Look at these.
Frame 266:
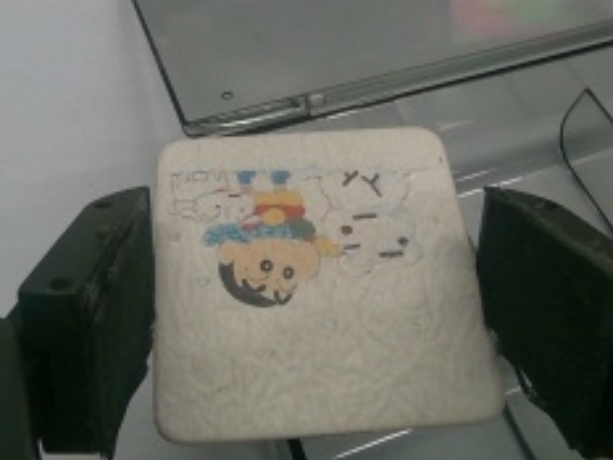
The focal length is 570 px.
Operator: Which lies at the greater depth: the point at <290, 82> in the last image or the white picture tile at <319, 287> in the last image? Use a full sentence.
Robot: Between the point at <290, 82> in the last image and the white picture tile at <319, 287> in the last image, the object deeper in the scene is the point at <290, 82> in the last image.
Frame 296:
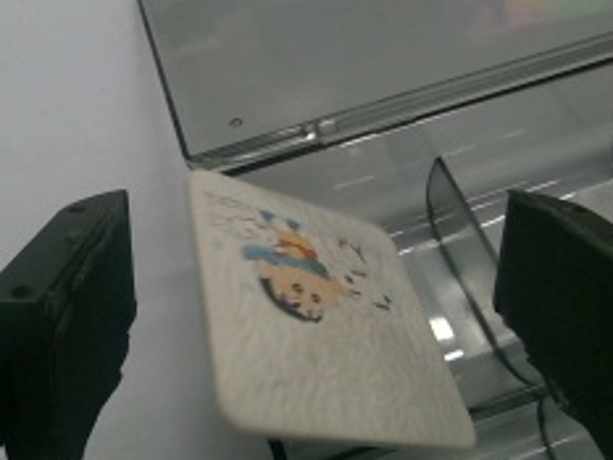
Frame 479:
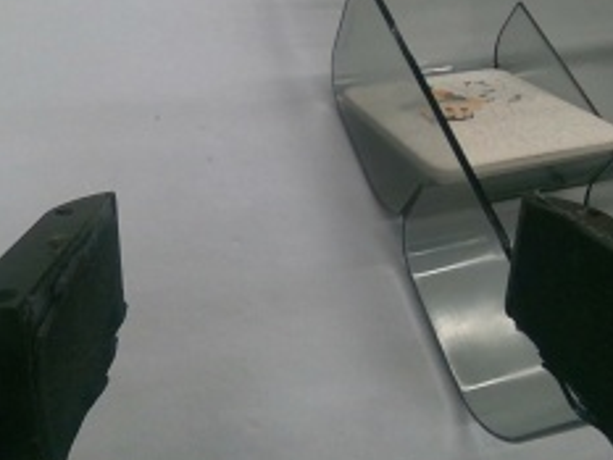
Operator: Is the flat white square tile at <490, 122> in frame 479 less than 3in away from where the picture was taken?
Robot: no
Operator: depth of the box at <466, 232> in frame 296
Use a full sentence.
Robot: The box at <466, 232> in frame 296 appears at a camera distance of 5.8in.
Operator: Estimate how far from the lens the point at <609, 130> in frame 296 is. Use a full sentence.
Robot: The camera sees the point at <609, 130> in frame 296 at a depth of 6.7in.
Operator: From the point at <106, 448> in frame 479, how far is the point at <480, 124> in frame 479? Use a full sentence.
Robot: The real-world distance between the point at <106, 448> in frame 479 and the point at <480, 124> in frame 479 is approximately 4.8in.
